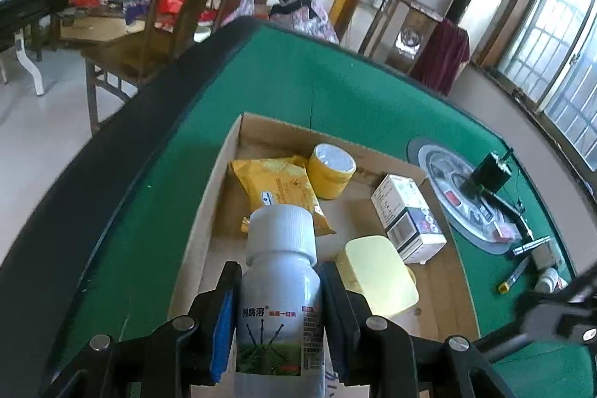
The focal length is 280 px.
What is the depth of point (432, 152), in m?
0.375
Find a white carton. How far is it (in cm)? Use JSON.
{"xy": [406, 217], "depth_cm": 20.2}
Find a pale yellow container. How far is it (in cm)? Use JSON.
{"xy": [381, 277], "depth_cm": 16.8}
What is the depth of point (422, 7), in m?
0.921
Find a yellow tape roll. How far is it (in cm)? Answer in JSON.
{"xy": [331, 171], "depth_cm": 21.0}
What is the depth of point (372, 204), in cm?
24.3
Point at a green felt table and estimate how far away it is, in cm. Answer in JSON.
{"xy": [322, 85], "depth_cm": 39.8}
